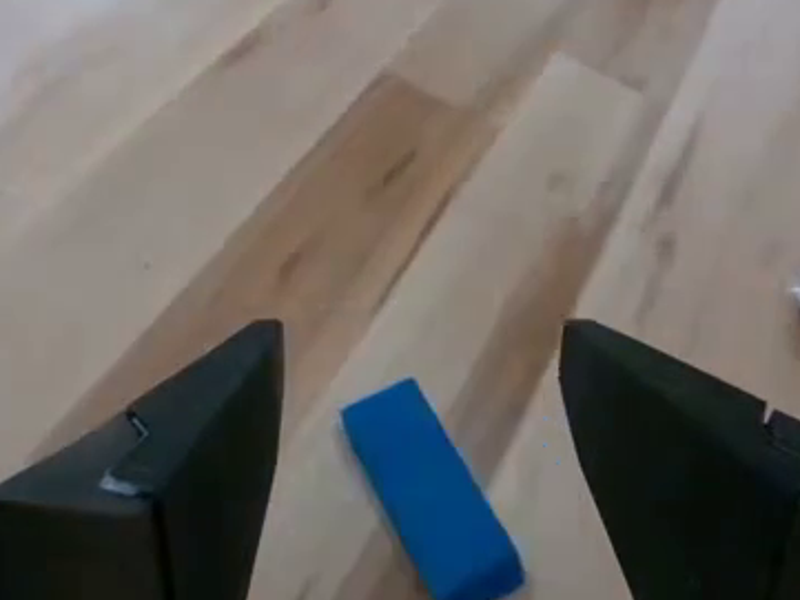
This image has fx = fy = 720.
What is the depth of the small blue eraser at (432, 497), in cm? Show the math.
True size ≈ 2.0 cm
Endpoints: (391, 521), (470, 476)
Size in the image = √((470 - 391)² + (521 - 476)²) = 91 px
Depth = focal length · true size / size in the image = 720 · 2.0 / 91 = 15.8 cm
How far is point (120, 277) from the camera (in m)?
0.187
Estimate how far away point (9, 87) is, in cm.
21.6
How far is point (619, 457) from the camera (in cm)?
8.9
